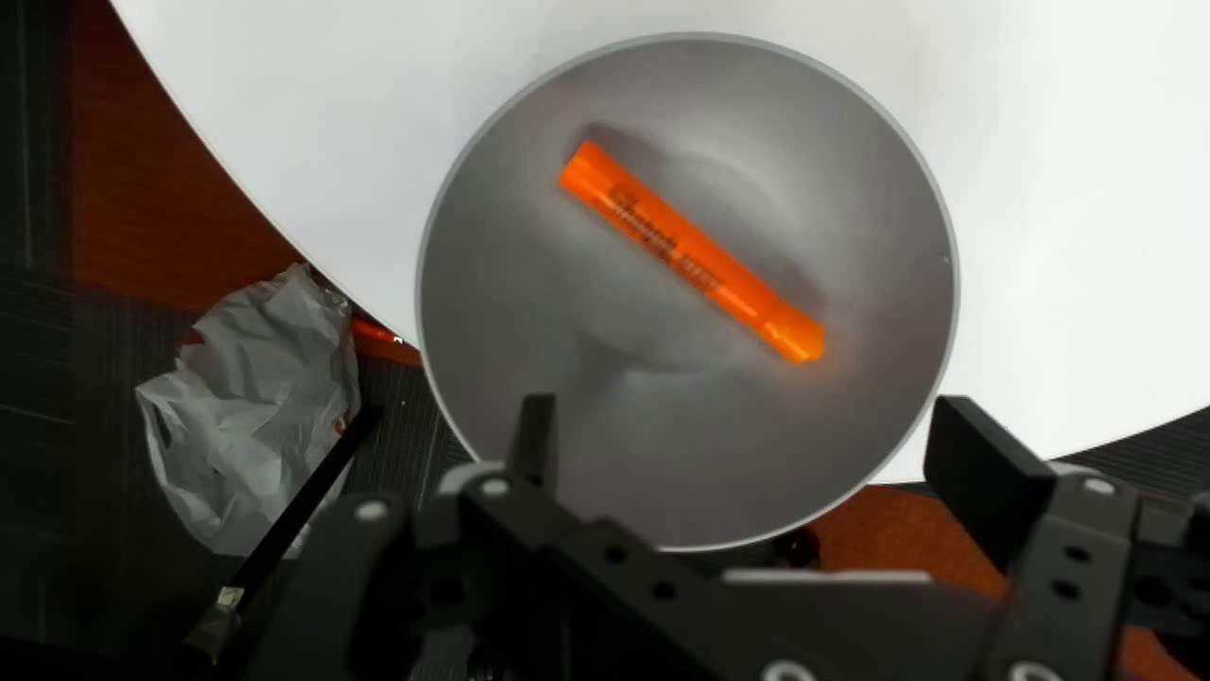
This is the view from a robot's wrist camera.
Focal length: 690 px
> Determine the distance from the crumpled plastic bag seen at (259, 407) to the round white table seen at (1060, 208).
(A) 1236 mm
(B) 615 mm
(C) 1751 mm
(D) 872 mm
(D)
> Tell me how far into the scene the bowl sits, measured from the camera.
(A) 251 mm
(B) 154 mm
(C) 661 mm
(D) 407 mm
(A)
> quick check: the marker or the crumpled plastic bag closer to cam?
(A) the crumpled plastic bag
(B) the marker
(B)
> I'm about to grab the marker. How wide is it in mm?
19 mm
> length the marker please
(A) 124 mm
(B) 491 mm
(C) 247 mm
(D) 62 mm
(A)
